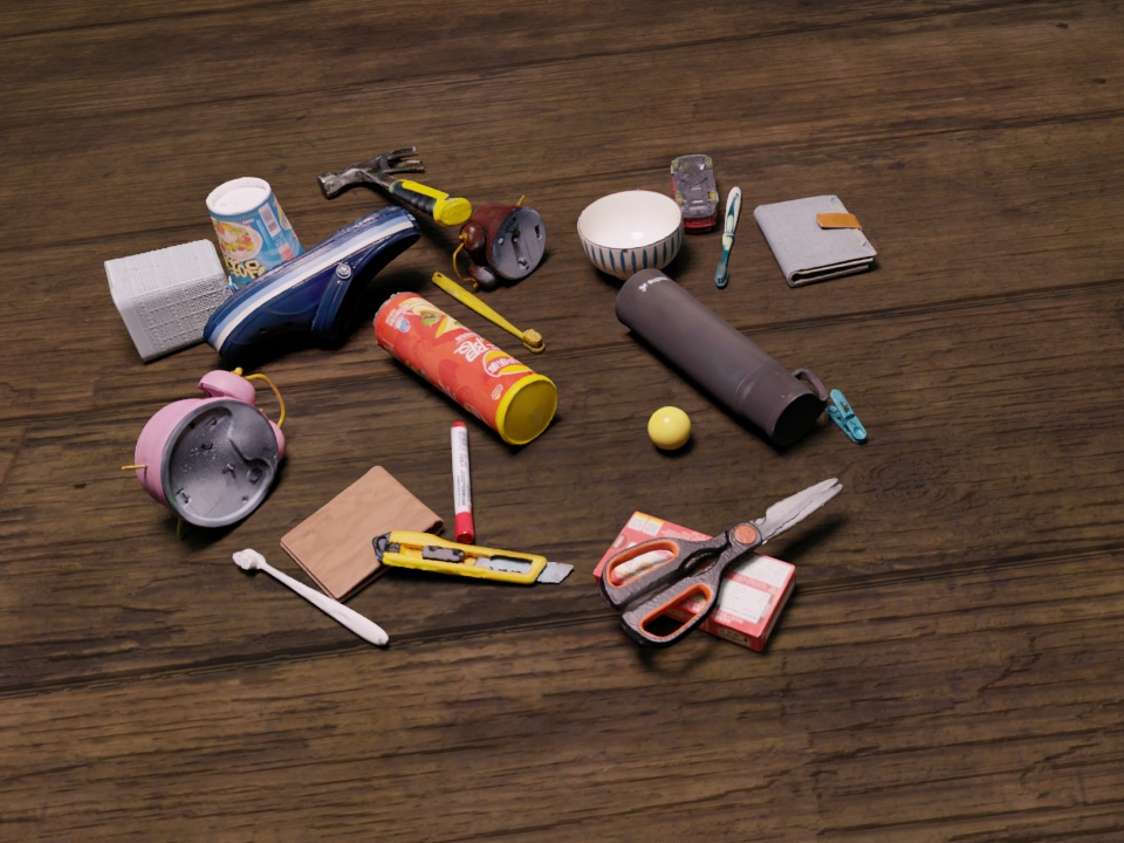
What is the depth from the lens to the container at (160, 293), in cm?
117.5
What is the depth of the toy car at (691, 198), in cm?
127.2
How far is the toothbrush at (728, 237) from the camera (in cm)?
123.5
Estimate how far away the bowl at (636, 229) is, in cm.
119.4
